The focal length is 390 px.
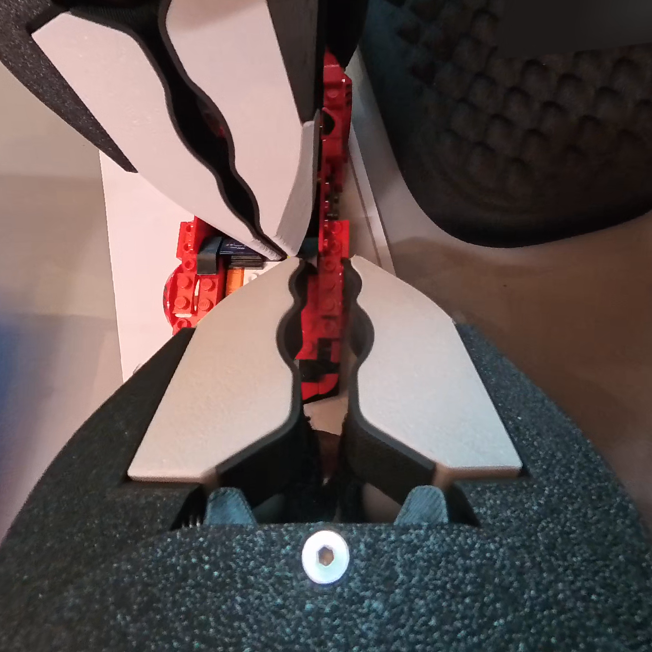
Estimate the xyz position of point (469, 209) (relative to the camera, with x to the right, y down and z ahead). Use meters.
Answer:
(0.060, -0.050, 0.157)

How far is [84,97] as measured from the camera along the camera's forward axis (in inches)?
3.97

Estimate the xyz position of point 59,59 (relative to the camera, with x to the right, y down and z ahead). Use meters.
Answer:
(-0.069, -0.070, 0.094)

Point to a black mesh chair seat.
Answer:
(539, 126)

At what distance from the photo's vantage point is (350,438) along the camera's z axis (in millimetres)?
82

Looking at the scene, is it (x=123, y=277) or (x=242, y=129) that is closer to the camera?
(x=242, y=129)

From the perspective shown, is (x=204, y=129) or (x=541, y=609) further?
(x=204, y=129)

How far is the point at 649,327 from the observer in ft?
0.52

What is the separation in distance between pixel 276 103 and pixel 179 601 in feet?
0.34

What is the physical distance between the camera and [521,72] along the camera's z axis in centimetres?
15.8

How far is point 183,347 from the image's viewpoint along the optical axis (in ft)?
0.30

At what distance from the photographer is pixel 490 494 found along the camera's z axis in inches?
2.48

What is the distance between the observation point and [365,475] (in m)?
0.08

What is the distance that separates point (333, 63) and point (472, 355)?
5.51 inches

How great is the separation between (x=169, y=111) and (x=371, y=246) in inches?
3.83

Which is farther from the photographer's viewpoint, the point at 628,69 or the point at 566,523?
the point at 628,69

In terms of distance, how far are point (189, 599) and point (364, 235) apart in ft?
0.48

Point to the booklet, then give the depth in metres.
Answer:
[135,226], 0.182 metres

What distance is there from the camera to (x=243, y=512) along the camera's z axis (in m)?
0.06
